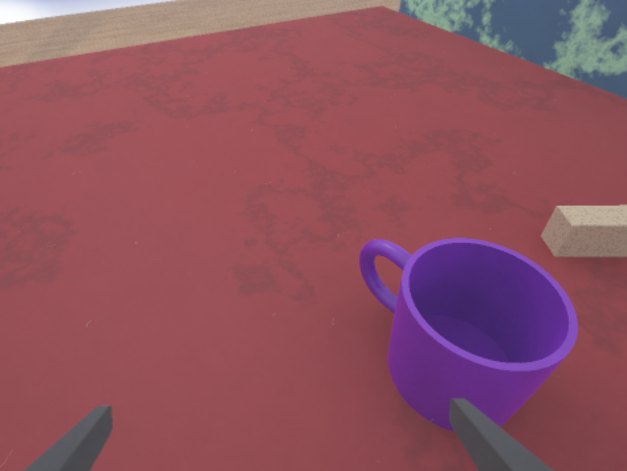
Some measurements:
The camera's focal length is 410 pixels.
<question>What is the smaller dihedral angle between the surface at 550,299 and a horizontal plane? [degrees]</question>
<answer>89°</answer>
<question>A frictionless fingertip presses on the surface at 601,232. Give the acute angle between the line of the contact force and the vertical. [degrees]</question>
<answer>89°</answer>
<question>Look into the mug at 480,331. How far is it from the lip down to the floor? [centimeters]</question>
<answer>7 centimetres</answer>
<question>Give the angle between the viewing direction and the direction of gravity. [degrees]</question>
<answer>46°</answer>
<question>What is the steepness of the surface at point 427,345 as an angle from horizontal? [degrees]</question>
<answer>89°</answer>
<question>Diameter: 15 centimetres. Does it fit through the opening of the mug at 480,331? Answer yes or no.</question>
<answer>no</answer>
